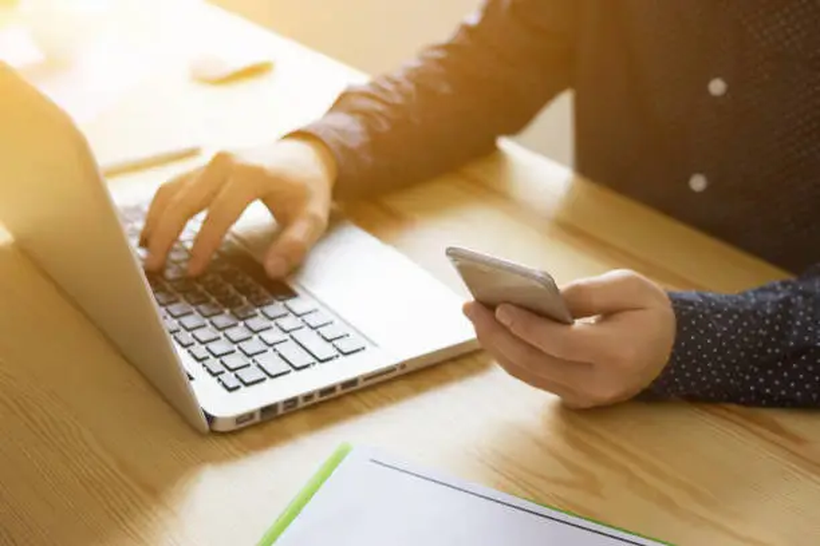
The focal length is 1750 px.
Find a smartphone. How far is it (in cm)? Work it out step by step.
Position in the image: (509, 284)
Edges: (446, 254), (571, 315)
Span in the image = sqrt((571 - 446)^2 + (315 - 254)^2) = 139 px
True span ≈ 9.8 cm
Depth = focal length * true span / span in the image = 1750 * 9.8 / 139 = 123.4 cm
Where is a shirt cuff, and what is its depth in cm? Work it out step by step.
Position in the image: (690, 355)
Edges: (686, 398), (697, 293)
Span in the image = sqrt((697 - 686)^2 + (398 - 293)^2) = 106 px
True span ≈ 7.9 cm
Depth = focal length * true span / span in the image = 1750 * 7.9 / 106 = 130.4 cm
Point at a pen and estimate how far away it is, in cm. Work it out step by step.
Position in the image: (149, 161)
Edges: (101, 170), (201, 150)
Span in the image = sqrt((201 - 101)^2 + (170 - 150)^2) = 102 px
True span ≈ 9.9 cm
Depth = focal length * true span / span in the image = 1750 * 9.9 / 102 = 169.9 cm
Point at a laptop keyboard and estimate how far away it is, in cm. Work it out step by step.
Position in the image: (241, 316)
Edges: (123, 222), (330, 364)
Span in the image = sqrt((330 - 123)^2 + (364 - 222)^2) = 251 px
True span ≈ 19.5 cm
Depth = focal length * true span / span in the image = 1750 * 19.5 / 251 = 136.0 cm
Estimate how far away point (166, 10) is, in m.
2.167
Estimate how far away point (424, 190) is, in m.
1.658
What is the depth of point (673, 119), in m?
1.716
